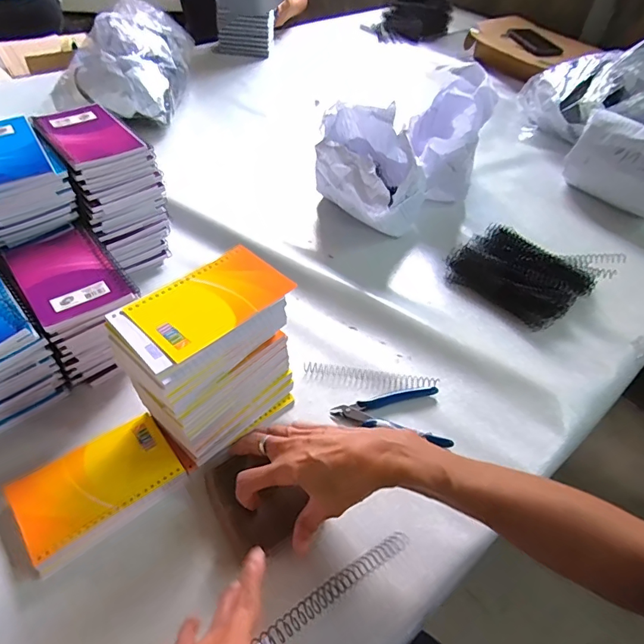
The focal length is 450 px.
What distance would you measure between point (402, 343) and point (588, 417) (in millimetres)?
223

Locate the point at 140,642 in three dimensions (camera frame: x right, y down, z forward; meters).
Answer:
(-0.138, 0.244, 0.343)

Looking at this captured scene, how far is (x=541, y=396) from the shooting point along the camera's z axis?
0.517 metres

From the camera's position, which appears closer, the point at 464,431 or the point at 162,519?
the point at 162,519

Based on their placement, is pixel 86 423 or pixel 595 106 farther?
pixel 595 106

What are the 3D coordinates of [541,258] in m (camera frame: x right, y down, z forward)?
(0.312, -0.090, 0.640)

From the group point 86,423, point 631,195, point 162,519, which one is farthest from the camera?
point 631,195

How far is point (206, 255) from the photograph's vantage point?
0.658 metres

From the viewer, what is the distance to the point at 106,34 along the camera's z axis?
893 mm

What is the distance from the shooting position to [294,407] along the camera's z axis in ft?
1.606

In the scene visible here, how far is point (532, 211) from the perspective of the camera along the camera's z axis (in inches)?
31.03

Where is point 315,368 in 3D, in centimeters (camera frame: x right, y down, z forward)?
(-0.7, 5.4, 51.7)

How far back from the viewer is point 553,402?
1.675 feet

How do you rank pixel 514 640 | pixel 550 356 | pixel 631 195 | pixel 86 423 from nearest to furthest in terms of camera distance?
1. pixel 86 423
2. pixel 550 356
3. pixel 631 195
4. pixel 514 640

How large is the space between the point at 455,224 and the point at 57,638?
0.710 metres

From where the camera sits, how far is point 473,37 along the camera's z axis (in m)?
1.305

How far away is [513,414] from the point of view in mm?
500

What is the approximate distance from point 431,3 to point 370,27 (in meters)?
0.197

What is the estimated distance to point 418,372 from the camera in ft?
1.729

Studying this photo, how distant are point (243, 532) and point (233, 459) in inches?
2.65

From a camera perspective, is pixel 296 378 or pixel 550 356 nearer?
pixel 296 378

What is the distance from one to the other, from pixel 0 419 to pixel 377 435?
1.242 ft

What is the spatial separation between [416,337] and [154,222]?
37.1cm
